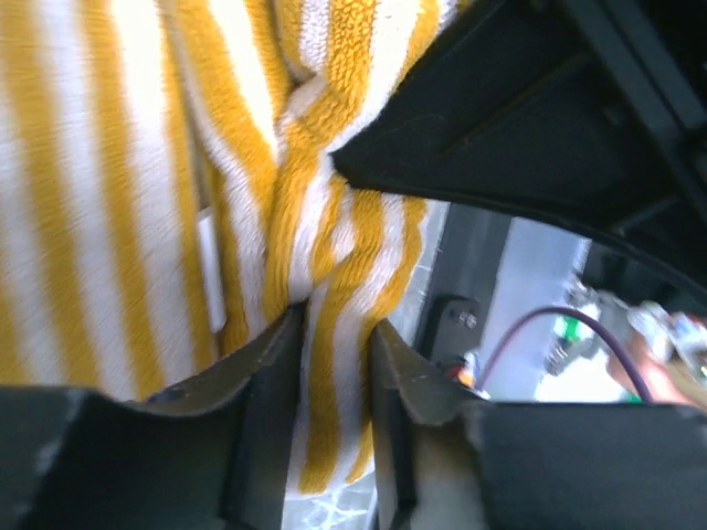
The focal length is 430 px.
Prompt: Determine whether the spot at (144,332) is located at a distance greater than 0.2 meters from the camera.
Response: Nope

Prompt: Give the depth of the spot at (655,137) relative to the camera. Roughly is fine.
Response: About 0.09 meters

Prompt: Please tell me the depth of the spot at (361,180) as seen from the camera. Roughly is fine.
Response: About 0.13 meters

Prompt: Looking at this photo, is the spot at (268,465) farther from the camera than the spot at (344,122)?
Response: Nope

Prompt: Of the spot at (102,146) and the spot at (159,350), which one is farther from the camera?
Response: The spot at (159,350)

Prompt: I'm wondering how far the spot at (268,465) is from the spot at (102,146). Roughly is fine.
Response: About 0.09 meters

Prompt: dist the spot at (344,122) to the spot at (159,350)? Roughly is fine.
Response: About 0.09 meters

